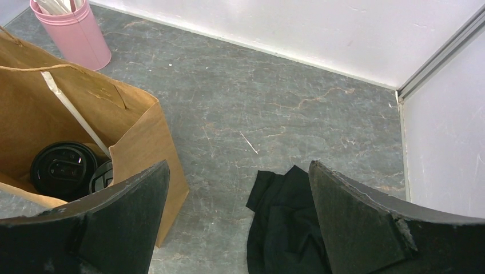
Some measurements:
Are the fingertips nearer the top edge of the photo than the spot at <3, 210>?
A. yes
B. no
A. yes
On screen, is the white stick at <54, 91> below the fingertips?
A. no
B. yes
A. no
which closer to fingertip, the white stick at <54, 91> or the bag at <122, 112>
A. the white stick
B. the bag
B. the bag
